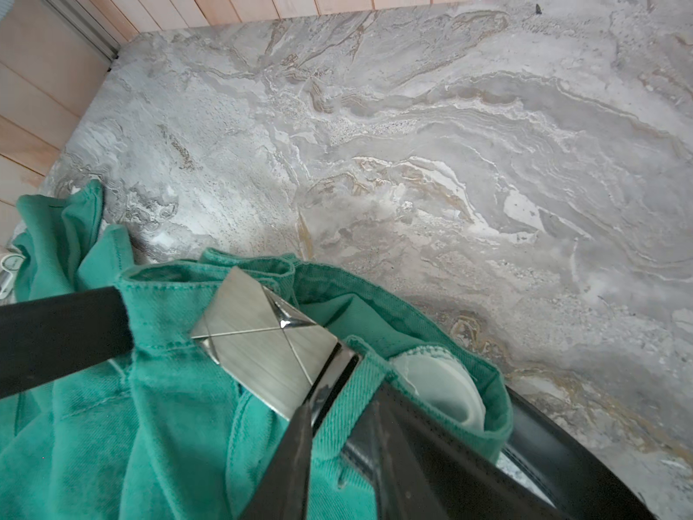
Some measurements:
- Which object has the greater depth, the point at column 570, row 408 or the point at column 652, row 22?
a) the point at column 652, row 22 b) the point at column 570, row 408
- a) the point at column 652, row 22
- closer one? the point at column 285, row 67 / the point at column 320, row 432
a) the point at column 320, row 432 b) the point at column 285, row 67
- a) the point at column 320, row 432
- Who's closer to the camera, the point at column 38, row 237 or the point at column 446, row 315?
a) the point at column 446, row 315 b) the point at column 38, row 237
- a) the point at column 446, row 315
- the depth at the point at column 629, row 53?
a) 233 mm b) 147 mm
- a) 233 mm
